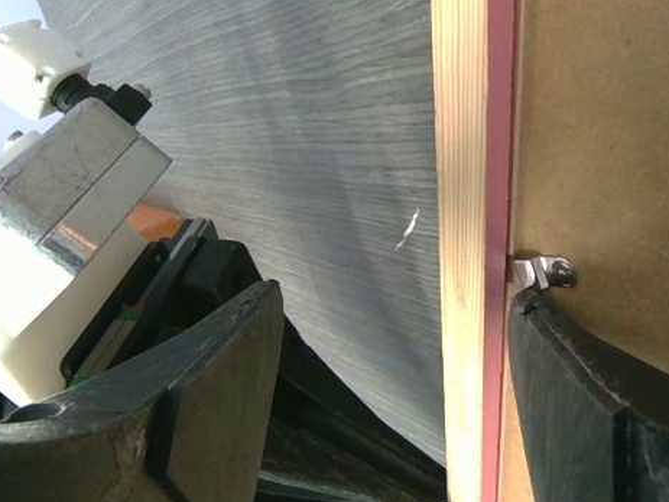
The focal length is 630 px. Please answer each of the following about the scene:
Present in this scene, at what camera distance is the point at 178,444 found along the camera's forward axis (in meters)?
0.086

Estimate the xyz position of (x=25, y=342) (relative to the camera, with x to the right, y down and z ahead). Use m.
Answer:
(-0.071, 0.021, 0.154)

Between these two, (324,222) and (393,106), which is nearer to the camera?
(393,106)

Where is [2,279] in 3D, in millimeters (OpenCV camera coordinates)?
(-70, 6, 141)

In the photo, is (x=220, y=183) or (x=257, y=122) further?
(x=220, y=183)

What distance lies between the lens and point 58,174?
139 millimetres

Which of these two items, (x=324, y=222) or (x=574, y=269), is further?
(x=324, y=222)

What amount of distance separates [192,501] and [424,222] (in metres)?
0.115

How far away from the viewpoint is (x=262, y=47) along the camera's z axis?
8.93 inches

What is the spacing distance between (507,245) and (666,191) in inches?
1.59

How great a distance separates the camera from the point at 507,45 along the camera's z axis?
4.23 inches

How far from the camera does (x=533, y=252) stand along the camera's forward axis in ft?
0.414

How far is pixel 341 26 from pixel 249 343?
102mm

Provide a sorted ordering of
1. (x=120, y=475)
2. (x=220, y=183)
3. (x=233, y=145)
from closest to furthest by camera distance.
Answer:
1. (x=120, y=475)
2. (x=233, y=145)
3. (x=220, y=183)

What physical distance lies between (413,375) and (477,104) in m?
0.145

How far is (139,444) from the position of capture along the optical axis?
0.075 m

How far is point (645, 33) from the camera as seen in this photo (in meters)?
0.087

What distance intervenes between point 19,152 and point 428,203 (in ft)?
0.338

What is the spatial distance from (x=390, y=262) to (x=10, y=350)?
11.5cm

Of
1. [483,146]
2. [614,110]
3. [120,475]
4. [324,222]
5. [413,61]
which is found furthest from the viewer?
[324,222]

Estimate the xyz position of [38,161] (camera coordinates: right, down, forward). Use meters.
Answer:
(-0.061, -0.019, 0.137)

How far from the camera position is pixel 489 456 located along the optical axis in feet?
0.562

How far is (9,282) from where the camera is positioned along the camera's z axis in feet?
0.464
